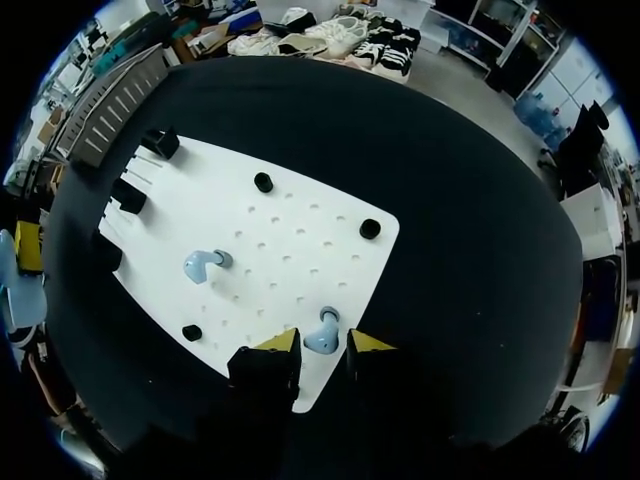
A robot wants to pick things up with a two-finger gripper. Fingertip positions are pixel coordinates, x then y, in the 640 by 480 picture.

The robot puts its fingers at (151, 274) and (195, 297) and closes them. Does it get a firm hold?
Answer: No

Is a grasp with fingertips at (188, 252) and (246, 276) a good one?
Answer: Yes

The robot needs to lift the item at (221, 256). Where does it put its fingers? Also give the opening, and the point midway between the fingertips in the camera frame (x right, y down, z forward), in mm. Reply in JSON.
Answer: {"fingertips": [[201, 307], [228, 224]], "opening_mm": 60, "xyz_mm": [-74, 10, 127]}

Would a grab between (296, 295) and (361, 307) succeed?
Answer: No

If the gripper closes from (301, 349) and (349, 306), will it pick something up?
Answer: Yes

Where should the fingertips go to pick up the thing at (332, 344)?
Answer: [[291, 315], [355, 331]]

